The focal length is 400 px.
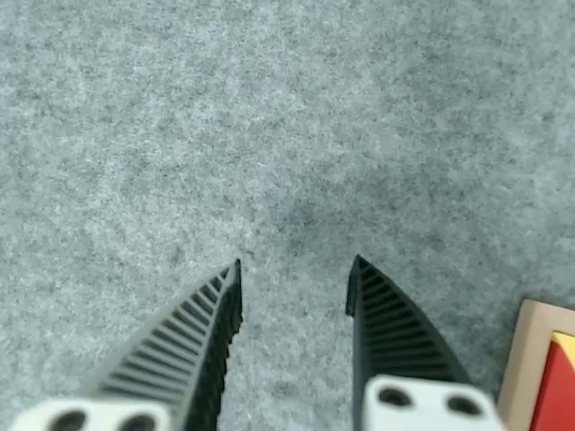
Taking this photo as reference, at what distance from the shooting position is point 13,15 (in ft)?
0.542

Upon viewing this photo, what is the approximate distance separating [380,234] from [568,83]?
95 millimetres

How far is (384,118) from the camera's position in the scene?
0.161 m

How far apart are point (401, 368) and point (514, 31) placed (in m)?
0.145

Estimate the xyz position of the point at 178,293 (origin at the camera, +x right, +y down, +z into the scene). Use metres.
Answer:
(-0.043, 0.030, 0.162)

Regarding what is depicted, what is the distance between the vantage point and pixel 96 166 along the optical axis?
16.3 cm

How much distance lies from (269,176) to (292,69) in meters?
0.044

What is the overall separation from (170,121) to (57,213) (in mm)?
58

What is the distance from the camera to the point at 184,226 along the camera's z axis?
16.2cm

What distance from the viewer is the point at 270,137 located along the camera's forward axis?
16.2cm

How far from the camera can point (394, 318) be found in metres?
0.106

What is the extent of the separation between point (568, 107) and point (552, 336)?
89 mm

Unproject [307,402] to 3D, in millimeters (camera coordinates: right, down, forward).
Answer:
(9, 72, 160)

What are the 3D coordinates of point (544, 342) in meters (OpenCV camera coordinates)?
(0.098, 0.047, 0.154)

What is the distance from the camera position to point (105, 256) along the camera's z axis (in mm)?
163

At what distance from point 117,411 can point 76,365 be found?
0.109 metres

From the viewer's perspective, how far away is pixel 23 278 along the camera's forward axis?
164 mm

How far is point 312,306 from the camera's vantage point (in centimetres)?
16.0
